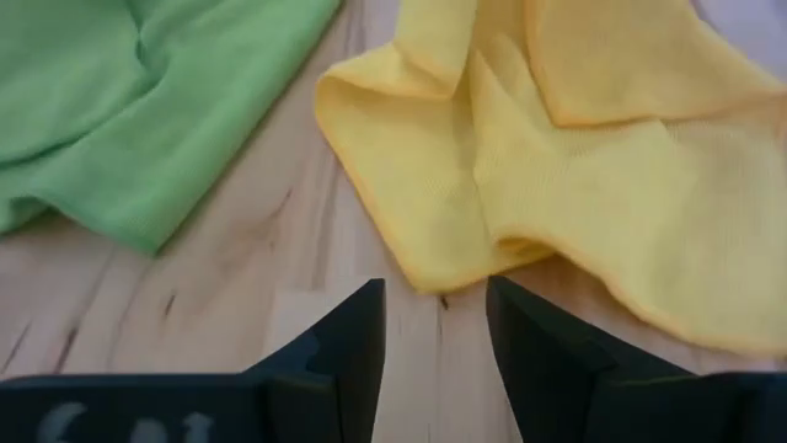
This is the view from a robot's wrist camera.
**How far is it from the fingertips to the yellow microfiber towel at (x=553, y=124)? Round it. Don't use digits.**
Six inches.

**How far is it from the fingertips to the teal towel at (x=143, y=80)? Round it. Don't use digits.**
Nine inches.

